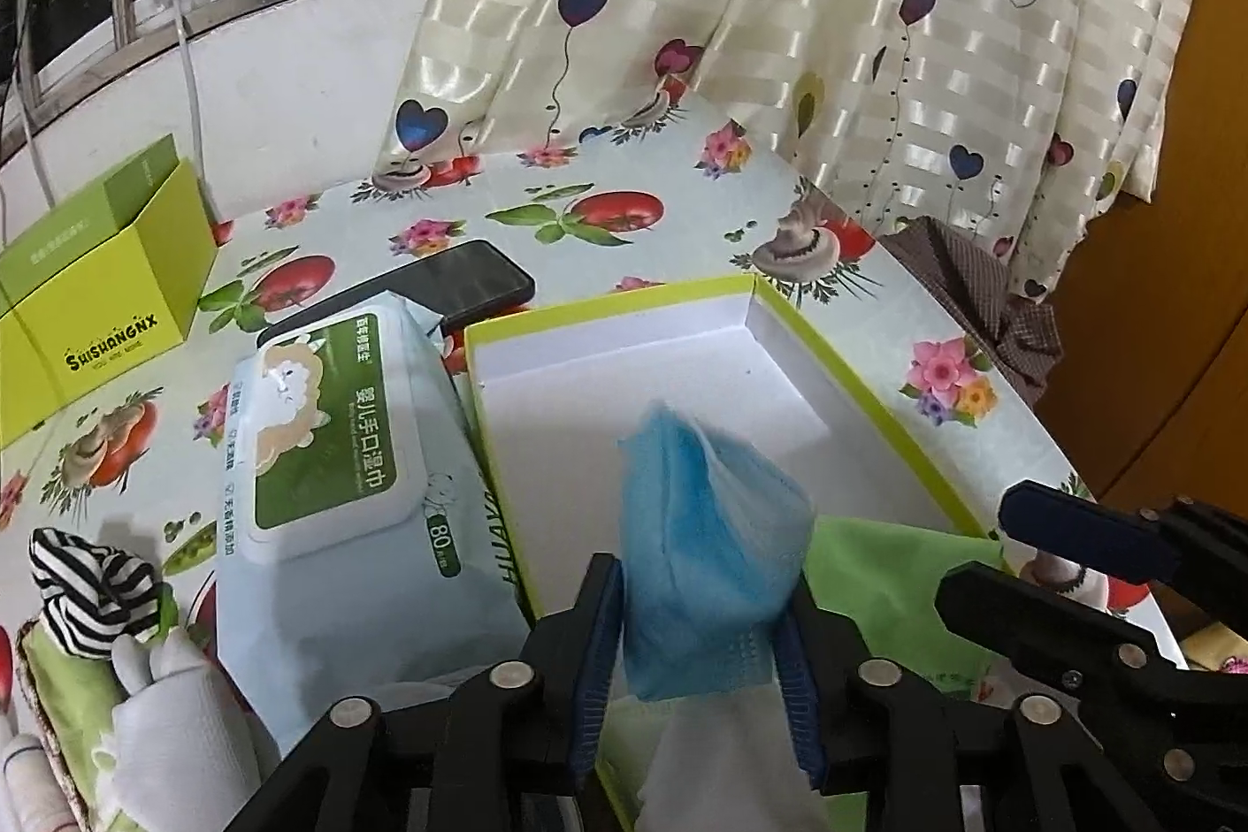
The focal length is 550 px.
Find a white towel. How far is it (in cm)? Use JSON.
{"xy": [734, 822], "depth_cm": 9.3}
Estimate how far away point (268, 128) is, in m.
0.309
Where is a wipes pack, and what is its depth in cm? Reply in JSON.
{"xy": [365, 567], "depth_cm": 12.2}
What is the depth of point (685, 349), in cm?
27.9
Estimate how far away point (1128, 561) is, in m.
0.120
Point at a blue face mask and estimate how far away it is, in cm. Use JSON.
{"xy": [715, 523], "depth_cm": 10.4}
